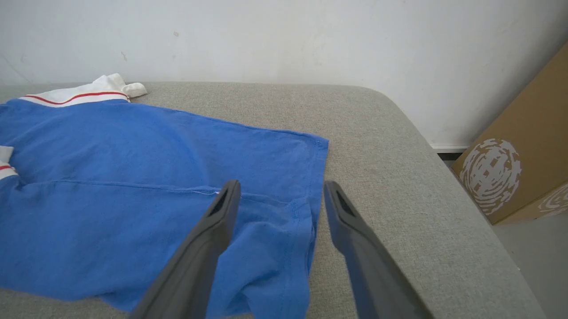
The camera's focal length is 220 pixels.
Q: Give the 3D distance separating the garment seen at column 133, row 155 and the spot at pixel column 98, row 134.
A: about 0.065 m
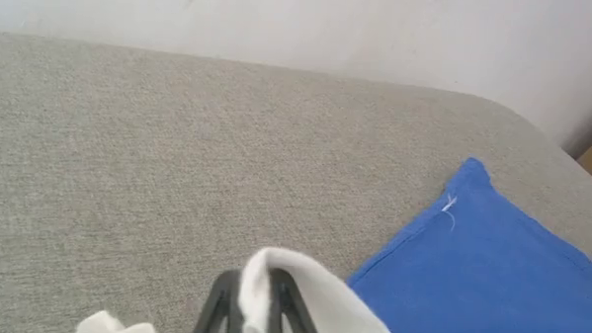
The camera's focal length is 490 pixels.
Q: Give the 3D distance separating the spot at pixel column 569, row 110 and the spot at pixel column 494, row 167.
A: about 0.686 m
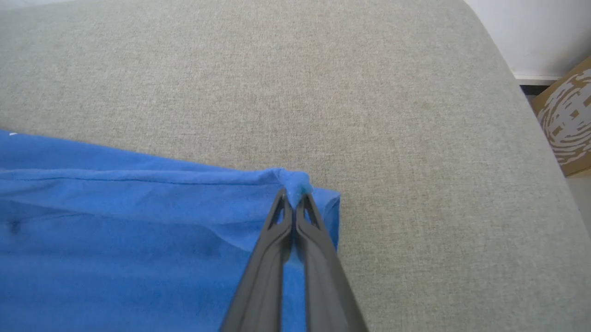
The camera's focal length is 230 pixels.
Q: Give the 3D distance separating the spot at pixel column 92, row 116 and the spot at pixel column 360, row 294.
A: about 0.275 m
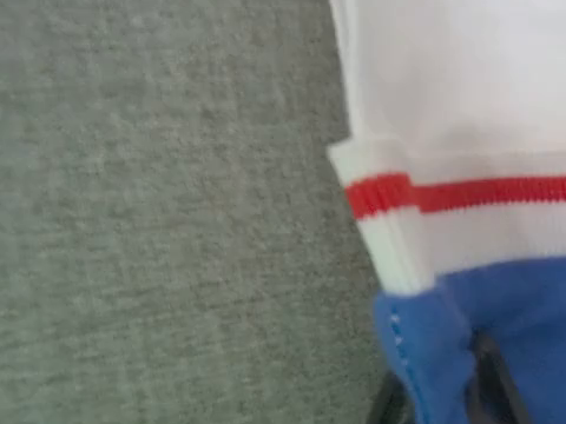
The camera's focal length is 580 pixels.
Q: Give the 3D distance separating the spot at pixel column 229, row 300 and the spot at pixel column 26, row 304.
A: about 0.027 m
